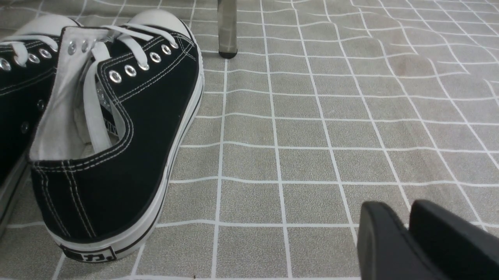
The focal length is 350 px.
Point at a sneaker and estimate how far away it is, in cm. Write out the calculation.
Pixel: (123, 104)
Edge pixels: (43, 114), (177, 151)
Apparent size = √((177 − 43)² + (151 − 114)²) = 139 px
Real size ≈ 9.6 cm
Depth = focal length × real size ÷ apparent size = 350 × 9.6 ÷ 139 = 24.2 cm
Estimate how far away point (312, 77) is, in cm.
38.8
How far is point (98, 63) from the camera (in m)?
0.249
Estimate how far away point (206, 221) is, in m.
0.251
